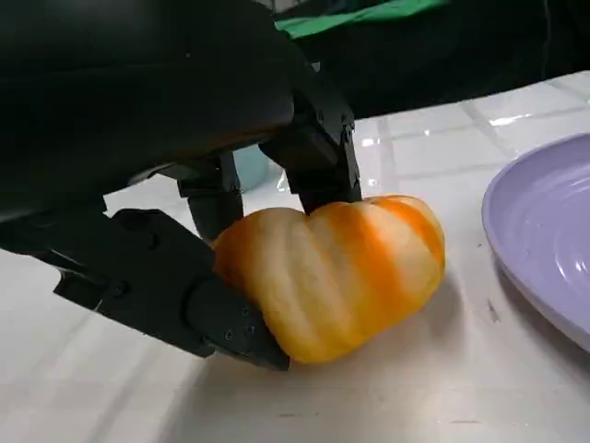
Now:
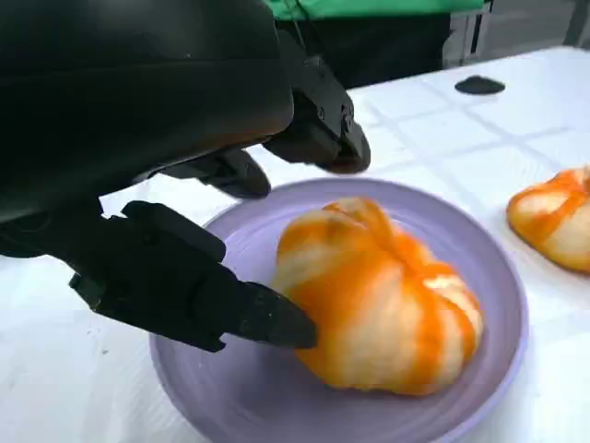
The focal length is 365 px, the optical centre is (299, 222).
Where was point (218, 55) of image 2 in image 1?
on the gripper
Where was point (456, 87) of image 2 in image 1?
out of view
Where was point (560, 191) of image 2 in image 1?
out of view
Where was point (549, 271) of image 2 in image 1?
out of view
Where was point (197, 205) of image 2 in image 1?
[463, 168]
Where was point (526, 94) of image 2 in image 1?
out of view
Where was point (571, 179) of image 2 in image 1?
out of view
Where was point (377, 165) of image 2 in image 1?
out of view
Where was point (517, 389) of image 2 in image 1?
out of view
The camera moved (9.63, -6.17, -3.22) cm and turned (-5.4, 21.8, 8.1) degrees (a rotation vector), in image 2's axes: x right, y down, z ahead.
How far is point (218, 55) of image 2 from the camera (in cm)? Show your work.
In image 1: it moves with the camera, so can't triangulate
Depth by eye ~ 7.1 cm
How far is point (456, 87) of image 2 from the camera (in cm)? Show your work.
In image 1: out of view, so can't triangulate
Depth by eye ~ 46.1 cm
